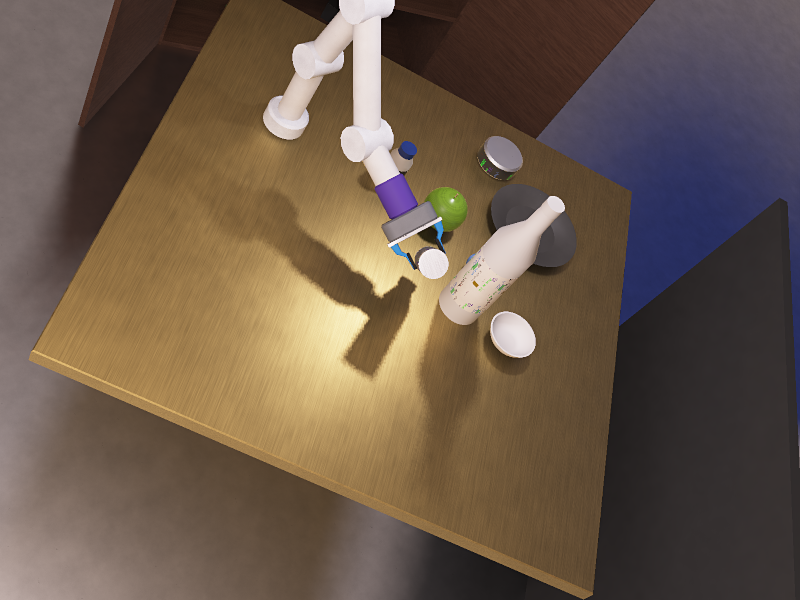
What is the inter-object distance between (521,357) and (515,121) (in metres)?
1.26

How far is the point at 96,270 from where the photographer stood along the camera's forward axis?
1409 mm

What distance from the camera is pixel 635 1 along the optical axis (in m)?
2.38

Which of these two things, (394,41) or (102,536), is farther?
(394,41)

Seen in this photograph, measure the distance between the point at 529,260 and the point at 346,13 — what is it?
46.1cm

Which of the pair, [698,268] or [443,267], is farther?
[698,268]

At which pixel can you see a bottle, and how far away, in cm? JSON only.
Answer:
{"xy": [431, 262], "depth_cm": 149.8}

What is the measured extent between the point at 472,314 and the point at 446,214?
18.5 cm

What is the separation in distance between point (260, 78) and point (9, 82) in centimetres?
89.5

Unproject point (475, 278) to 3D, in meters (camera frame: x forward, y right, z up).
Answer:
(1.573, 0.120, 0.034)

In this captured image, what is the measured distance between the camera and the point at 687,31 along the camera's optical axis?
384.6cm

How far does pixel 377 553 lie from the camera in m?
2.12

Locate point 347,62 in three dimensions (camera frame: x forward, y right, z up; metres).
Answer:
(1.870, -0.099, 0.449)

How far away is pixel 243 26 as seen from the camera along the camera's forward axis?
1.79 metres

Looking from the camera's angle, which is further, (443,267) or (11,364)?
(11,364)

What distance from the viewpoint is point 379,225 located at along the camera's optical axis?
169.3 centimetres

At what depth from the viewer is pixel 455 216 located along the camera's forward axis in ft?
5.58

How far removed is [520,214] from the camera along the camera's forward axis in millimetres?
1860
